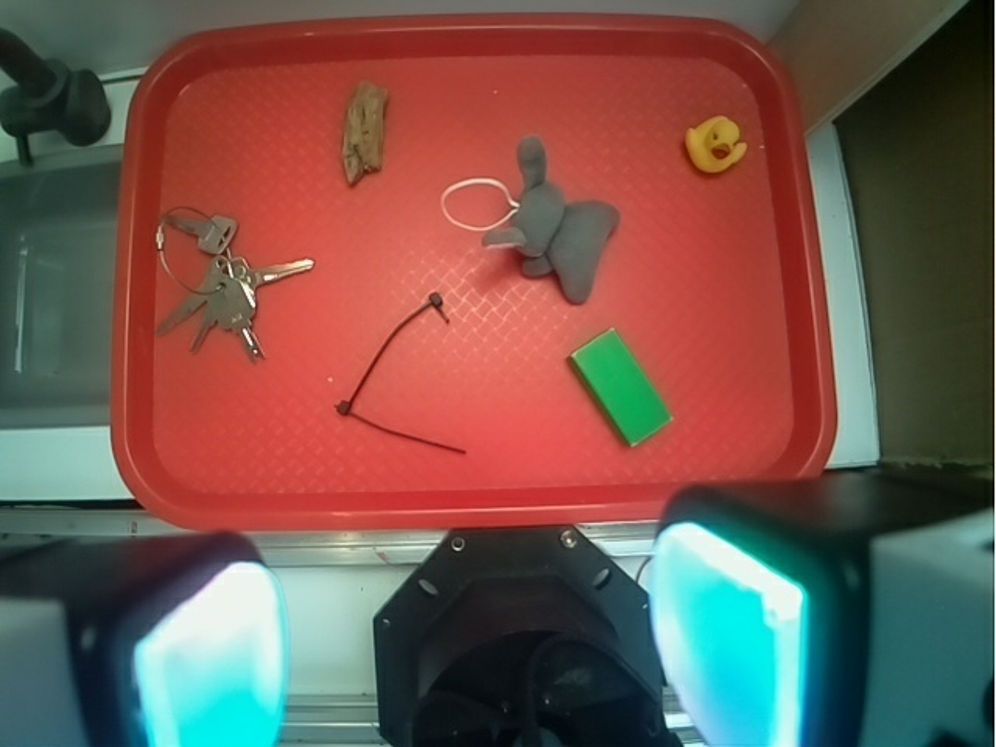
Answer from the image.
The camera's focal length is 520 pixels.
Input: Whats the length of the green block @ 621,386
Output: about 63 mm
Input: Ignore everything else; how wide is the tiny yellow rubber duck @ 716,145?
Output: about 33 mm
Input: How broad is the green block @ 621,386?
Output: about 32 mm
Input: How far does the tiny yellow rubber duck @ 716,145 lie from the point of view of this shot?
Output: about 300 mm
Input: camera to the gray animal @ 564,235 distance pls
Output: about 273 mm
